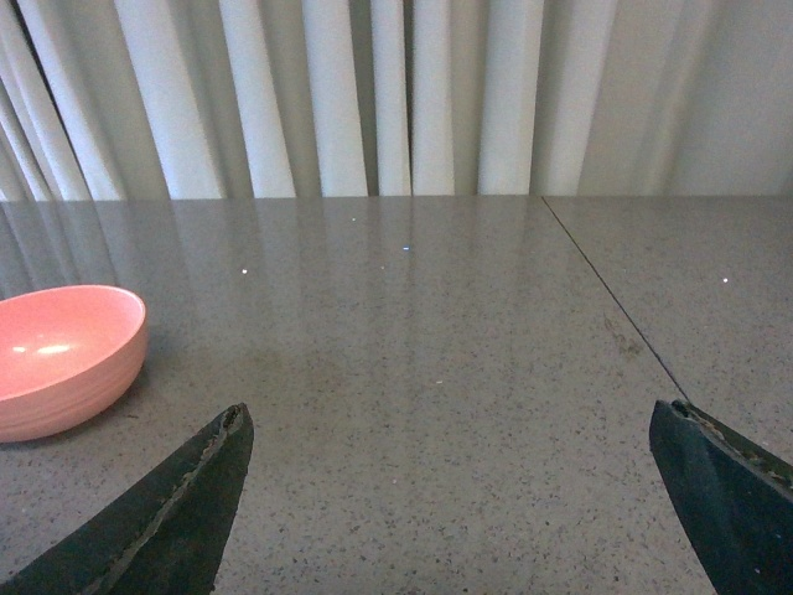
Looking at the image, is the bowl near 72,341 situated on the gripper's left or right?
Answer: left
From the tips of the fingers, how far forward along the approach axis is the bowl near 72,341? In inches, please. Spell it out.
Answer: nine inches
